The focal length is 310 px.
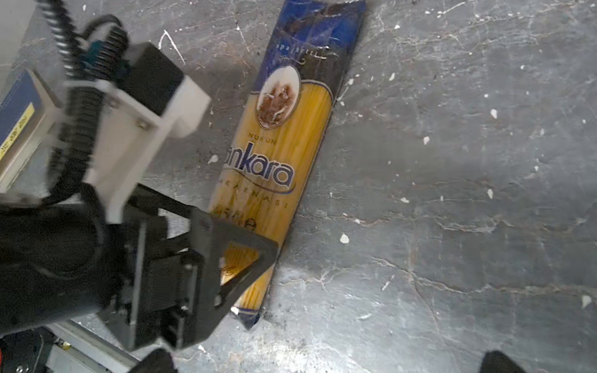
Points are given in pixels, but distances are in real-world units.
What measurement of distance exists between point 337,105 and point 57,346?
387 mm

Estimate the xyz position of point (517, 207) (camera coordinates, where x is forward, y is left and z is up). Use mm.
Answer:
(198, -149, -14)

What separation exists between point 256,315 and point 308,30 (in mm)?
236

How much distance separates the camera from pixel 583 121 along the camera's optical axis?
191 millimetres

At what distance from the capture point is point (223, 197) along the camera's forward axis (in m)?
0.276

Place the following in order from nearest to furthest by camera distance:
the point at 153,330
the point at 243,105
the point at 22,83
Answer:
the point at 153,330
the point at 243,105
the point at 22,83

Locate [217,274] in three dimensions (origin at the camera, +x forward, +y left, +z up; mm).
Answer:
(181, 44, -46)

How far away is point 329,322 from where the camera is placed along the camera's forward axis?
240 millimetres

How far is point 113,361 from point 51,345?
0.100 m

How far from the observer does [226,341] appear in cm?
27.8

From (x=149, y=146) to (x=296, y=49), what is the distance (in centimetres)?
15.8

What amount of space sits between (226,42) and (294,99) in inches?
5.78

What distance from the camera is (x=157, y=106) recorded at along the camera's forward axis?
0.595 feet

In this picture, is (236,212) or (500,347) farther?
(236,212)

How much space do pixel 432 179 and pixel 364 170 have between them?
5.4cm

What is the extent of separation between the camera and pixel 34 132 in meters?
0.469

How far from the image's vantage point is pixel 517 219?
0.646ft

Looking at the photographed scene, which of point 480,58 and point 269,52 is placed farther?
point 269,52

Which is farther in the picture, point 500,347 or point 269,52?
point 269,52

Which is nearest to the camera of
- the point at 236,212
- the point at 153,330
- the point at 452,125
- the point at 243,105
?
the point at 153,330

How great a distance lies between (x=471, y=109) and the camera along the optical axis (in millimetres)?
225

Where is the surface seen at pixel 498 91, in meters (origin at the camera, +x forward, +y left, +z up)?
(0.219, -0.150, 0.067)

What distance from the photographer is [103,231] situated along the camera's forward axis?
0.572 feet
